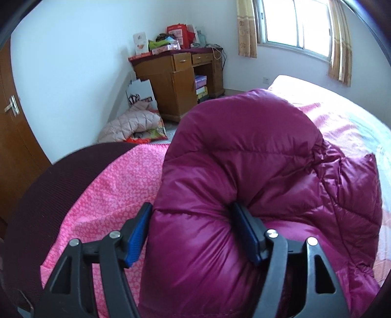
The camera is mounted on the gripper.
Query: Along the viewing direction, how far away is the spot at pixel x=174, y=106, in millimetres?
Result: Somewhere near 1297 mm.
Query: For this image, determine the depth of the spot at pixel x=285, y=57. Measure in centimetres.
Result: Close to 114 cm.
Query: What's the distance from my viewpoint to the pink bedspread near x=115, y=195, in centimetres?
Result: It's roughly 17 cm from the lens.
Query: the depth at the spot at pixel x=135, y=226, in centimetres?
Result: I'd say 8 cm.
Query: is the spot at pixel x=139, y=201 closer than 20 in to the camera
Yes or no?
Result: yes
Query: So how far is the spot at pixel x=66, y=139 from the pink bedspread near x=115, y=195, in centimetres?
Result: Straight line: 125 cm.
